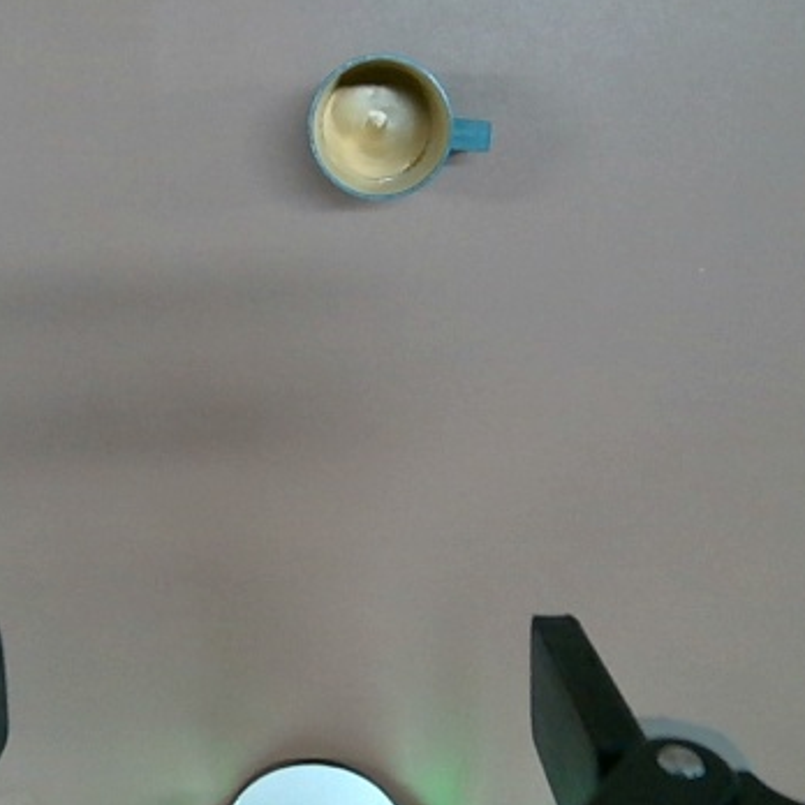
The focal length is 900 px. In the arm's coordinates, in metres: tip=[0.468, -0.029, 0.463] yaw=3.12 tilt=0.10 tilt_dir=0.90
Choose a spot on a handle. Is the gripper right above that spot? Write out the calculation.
Handle: at (468, 133)
Spot straight below the gripper: (346, 263)
Gap right in the image ~ 0.074 m
Gap up in the image ~ 0.088 m
Image right, in the arm's axes = (cos(yaw), sin(yaw)) = (cos(3.12), sin(3.12)) = (-1.000, 0.022)
Image up, in the arm's axes = (-sin(yaw), cos(yaw)) = (-0.022, -1.000)
Move = gap right * image right + gap up * image up = 0.074 * (-1.000, 0.022) + 0.088 * (-0.022, -1.000) = (-0.076, -0.086) m
New position = tip + move = (0.468, -0.029) + (-0.076, -0.086) = (0.392, -0.115) m
Distance to move = sqrt((-0.076)**2 + (-0.086)**2) = 0.115 m
Lined up (within 0.02 m)? 0.115 >= 0.02, so no
